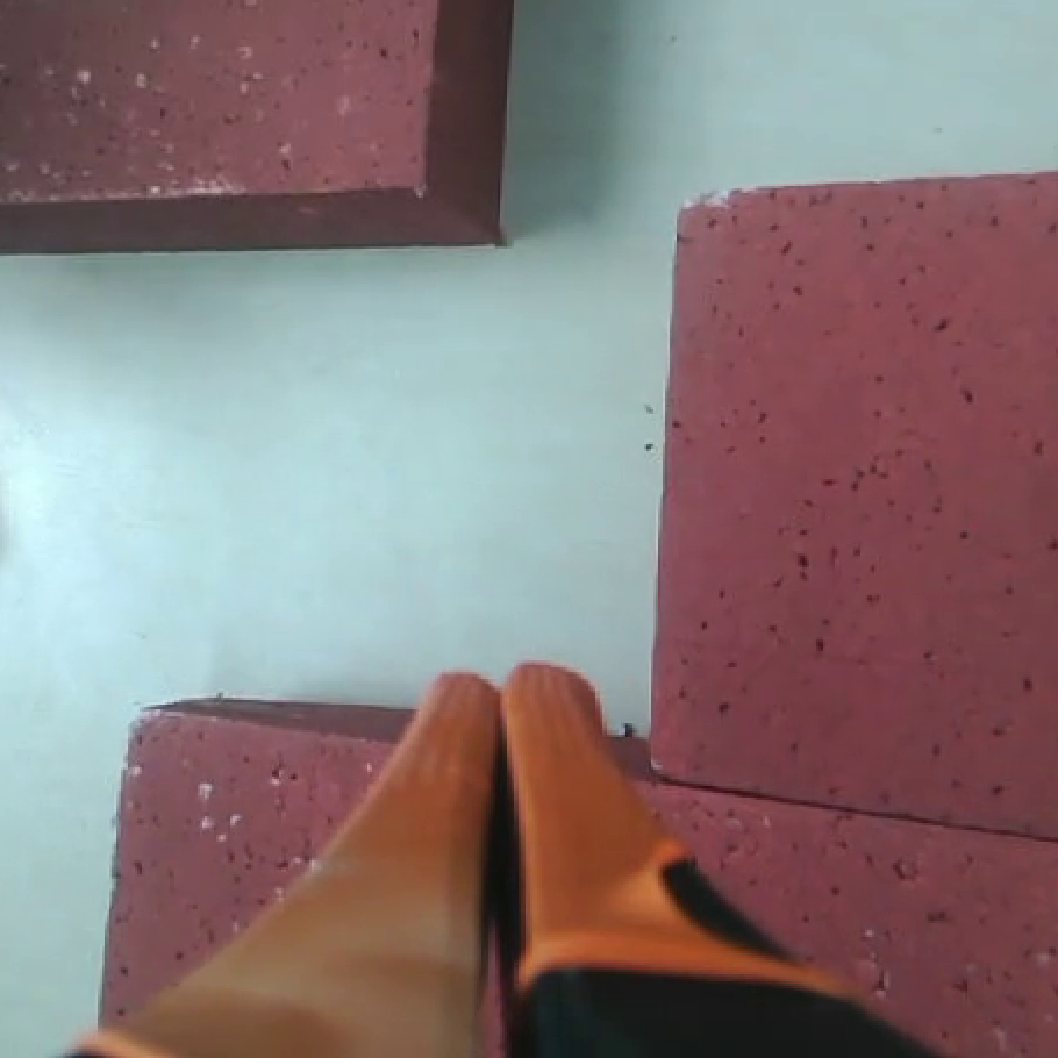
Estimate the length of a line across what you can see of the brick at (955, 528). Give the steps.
Physical size ≈ 11.7 cm
Edge pixels: (955, 180), (955, 821)
Apparent size = 821 - 180 = 641 px
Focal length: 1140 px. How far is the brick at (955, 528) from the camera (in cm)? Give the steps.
Distance from the camera = focal length × physical size / apparent size = 1140 × 11.7 / 641 = 20.8 cm
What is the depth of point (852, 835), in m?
0.21
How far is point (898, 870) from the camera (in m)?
0.20
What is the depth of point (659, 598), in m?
0.23
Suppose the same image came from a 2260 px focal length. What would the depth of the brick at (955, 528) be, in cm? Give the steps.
Distance from the camera = focal length × physical size / apparent size = 2260 × 11.7 / 641 = 41.3 cm
